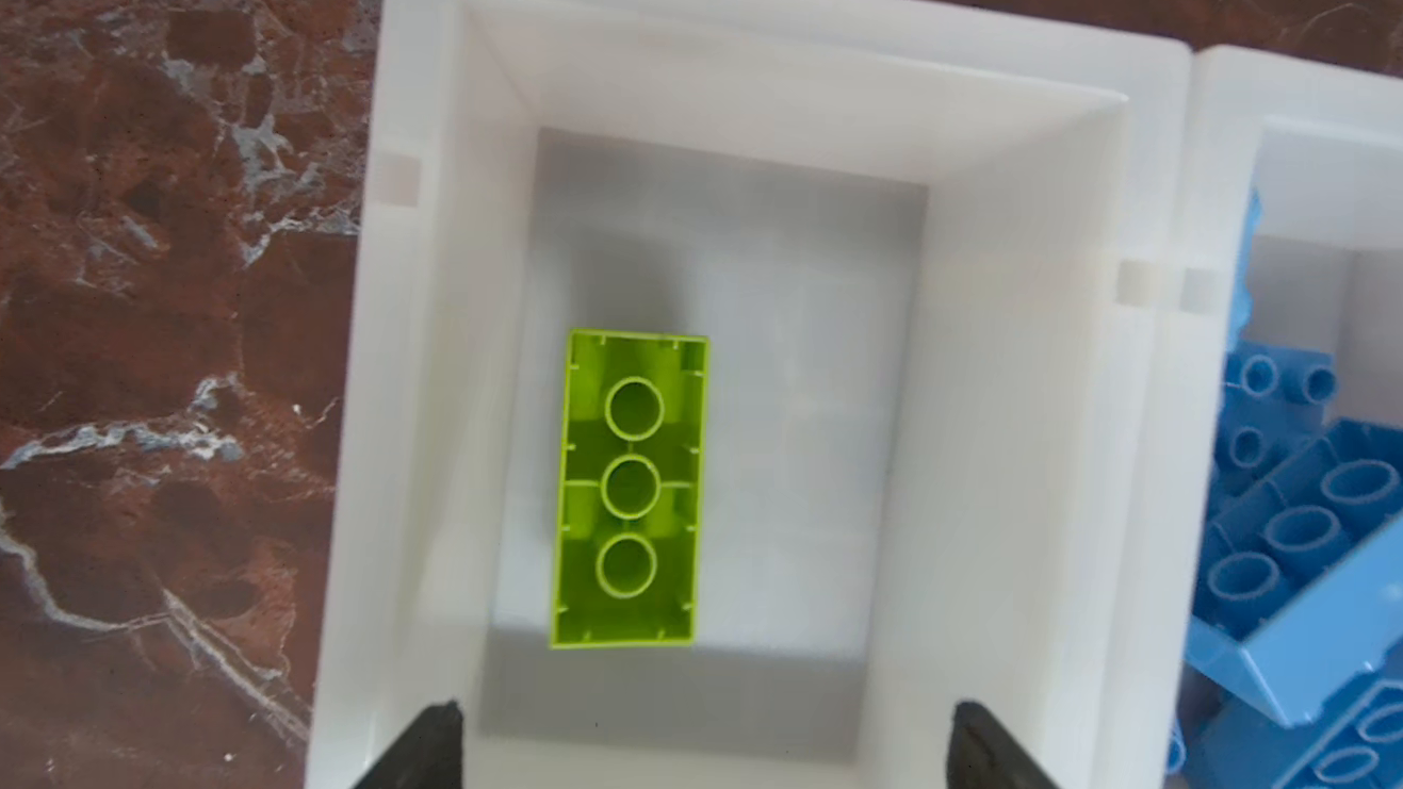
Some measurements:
**Question:** Sweeping across the image from its right edge, which of the blue studded plastic brick at x=1285, y=785 or the lime green lego at x=632, y=377 would the gripper draw level with first?
(A) the blue studded plastic brick
(B) the lime green lego
**Answer:** A

**Question:** Tapping the lime green lego at x=632, y=377 on its left side as the camera sees it: will that move the lime green lego at x=632, y=377 away from the blue studded plastic brick at x=1285, y=785?
(A) no
(B) yes
**Answer:** A

